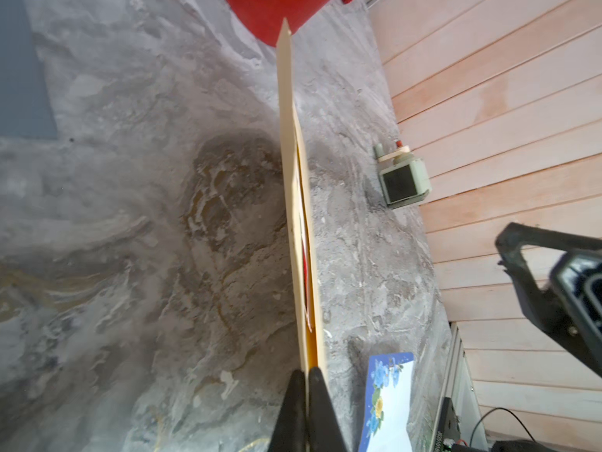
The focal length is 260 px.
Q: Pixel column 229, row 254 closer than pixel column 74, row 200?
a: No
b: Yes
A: a
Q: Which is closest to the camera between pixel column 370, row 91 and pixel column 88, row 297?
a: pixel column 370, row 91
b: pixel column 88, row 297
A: b
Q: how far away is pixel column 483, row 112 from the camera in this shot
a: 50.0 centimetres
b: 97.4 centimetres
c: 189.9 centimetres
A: a
